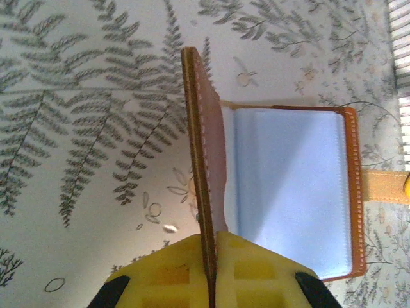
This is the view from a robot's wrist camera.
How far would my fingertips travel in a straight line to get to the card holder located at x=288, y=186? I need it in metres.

0.062

